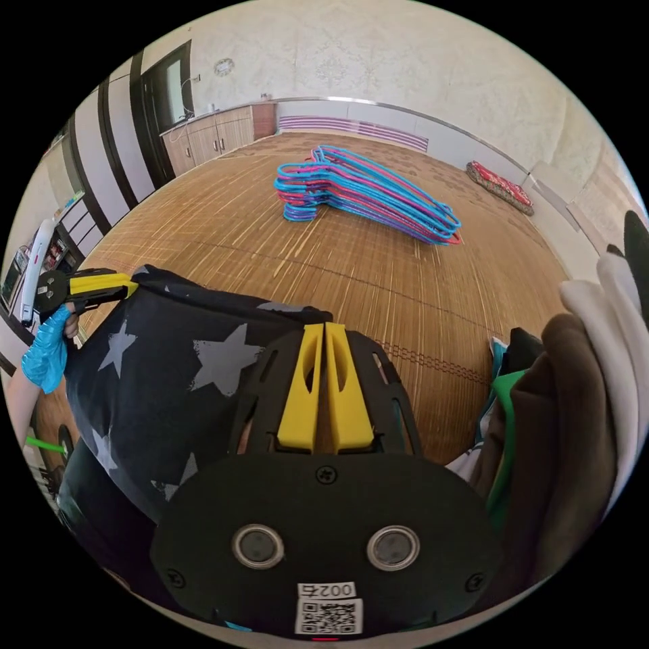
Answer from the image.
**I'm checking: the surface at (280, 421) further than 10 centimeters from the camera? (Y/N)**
N

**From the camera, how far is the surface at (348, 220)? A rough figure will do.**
35 centimeters

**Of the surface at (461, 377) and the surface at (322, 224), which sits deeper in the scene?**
the surface at (322, 224)

